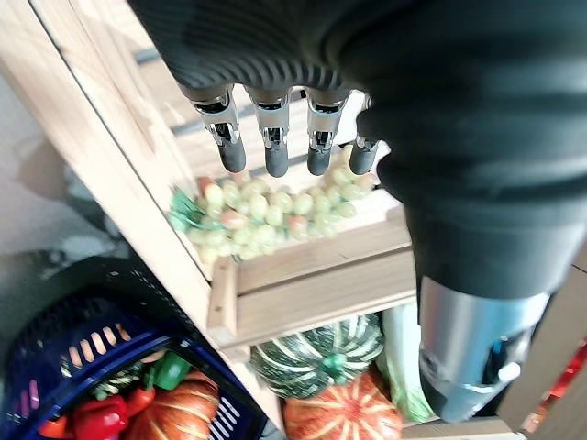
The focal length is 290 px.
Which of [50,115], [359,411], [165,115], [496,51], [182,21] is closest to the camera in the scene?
[496,51]

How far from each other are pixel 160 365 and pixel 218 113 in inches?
24.02

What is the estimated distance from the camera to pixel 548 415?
0.46m

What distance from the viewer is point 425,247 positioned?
63 mm

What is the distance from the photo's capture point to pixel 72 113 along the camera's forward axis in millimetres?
200

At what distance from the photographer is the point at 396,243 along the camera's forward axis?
42.7 cm

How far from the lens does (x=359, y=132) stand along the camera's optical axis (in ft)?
0.22

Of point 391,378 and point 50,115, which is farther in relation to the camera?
point 391,378

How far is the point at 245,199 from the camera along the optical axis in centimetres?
34.4

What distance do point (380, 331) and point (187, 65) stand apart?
45.4 centimetres

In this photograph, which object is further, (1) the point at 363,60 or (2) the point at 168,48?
(2) the point at 168,48

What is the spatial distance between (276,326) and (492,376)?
0.32 meters

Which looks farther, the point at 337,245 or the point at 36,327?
the point at 36,327

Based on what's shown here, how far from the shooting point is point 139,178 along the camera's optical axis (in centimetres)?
26.0

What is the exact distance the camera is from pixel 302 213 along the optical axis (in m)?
0.36

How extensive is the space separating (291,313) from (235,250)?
10.8cm

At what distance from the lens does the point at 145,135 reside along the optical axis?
280 mm

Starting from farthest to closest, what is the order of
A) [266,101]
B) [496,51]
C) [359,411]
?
[359,411] → [266,101] → [496,51]

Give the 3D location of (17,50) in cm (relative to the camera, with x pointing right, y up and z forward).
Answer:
(-16.6, 11.0, 16.8)

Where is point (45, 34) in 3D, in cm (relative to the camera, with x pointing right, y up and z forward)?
(-16.6, 13.3, 18.7)

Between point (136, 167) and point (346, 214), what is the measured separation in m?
0.25

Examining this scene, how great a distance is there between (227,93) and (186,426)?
65.6 centimetres

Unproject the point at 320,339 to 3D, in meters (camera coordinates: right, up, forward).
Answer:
(0.029, -0.141, 0.396)
